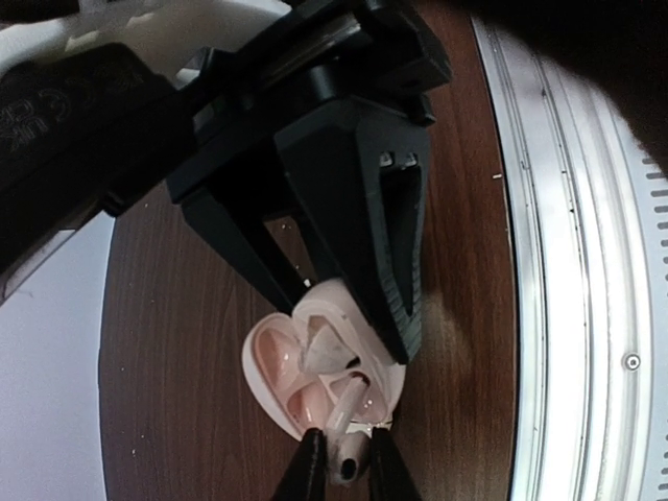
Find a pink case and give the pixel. (273, 360)
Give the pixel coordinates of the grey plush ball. This photo doesn't show any grey plush ball.
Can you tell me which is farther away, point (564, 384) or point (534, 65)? point (534, 65)
